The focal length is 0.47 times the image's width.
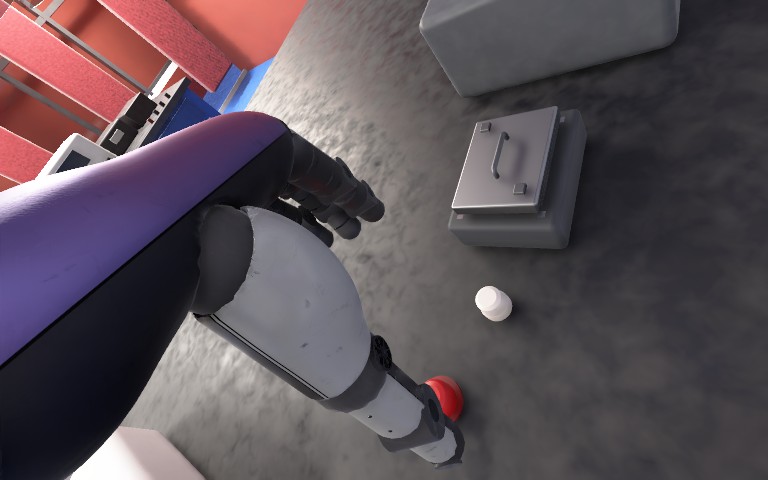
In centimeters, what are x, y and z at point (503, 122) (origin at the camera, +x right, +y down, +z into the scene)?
(18.8, -18.5, 58.2)

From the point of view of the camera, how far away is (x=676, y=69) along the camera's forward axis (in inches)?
22.04

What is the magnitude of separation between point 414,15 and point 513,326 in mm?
1048

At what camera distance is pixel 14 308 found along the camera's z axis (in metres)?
0.070

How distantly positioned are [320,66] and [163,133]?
2.282 meters

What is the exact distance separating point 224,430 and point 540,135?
2.707 feet

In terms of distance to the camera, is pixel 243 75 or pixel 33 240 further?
pixel 243 75

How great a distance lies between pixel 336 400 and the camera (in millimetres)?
160

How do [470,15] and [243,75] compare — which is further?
[243,75]

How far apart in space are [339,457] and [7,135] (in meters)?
4.693

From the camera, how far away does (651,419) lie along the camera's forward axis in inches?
15.44

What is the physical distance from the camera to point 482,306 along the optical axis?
0.521 metres

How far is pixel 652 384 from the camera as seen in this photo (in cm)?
40.5

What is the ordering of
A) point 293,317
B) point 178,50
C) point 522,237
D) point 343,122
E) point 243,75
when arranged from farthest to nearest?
point 243,75, point 178,50, point 343,122, point 522,237, point 293,317

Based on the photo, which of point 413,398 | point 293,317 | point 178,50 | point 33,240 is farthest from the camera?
point 178,50

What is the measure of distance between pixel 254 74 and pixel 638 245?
5.870m

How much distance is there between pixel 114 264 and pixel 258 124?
107mm

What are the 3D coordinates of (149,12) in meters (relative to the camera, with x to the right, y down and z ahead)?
(-2.732, -2.651, 4.319)

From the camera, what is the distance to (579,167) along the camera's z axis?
55.6cm

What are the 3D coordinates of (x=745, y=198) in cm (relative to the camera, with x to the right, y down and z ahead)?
(42.3, -4.9, 43.4)

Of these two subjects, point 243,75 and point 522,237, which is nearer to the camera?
point 522,237

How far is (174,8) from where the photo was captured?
4959 millimetres

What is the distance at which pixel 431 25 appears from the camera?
2.219 ft
